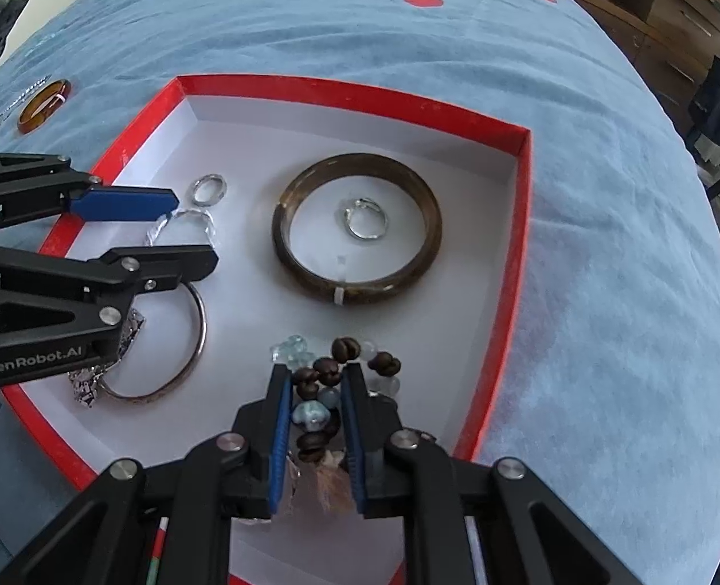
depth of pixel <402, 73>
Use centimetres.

It's about 20.9 cm away.

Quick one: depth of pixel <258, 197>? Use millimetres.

The camera is 165 mm from pixel <258, 197>.

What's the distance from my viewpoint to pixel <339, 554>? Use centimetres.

Looks like 10.3 cm.

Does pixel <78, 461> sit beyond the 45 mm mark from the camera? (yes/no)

yes

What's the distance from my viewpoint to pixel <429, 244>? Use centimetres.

Maybe 14.4 cm.

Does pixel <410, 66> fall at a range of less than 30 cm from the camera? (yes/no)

yes

